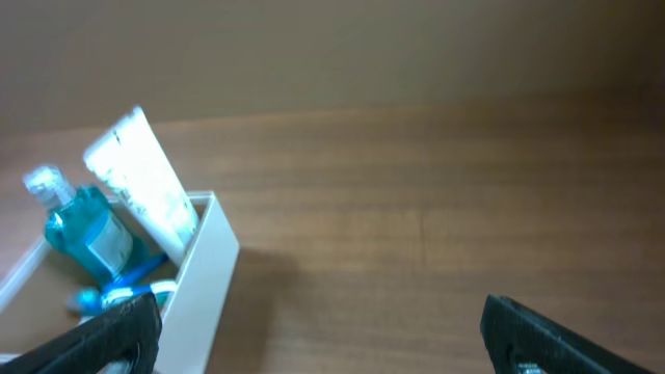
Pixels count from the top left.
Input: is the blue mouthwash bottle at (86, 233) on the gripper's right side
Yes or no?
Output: No
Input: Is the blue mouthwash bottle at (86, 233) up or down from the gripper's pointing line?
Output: For pointing at the blue mouthwash bottle at (86, 233), the required vertical shift in the gripper's frame is down.
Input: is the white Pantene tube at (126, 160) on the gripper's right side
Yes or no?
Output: No
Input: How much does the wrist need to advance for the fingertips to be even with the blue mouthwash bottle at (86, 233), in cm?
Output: Roughly 22.9 centimetres ahead of the tips.
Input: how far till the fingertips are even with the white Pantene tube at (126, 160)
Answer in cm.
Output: The white Pantene tube at (126, 160) is 20.8 centimetres ahead.
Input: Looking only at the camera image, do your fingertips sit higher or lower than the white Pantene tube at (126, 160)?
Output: The fingertips are lower in the camera image.
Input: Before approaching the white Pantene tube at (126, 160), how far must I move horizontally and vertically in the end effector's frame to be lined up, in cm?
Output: To center the white Pantene tube at (126, 160) on the tool axis, the gripper moves 18.3 centimetres left and 3.2 centimetres down.
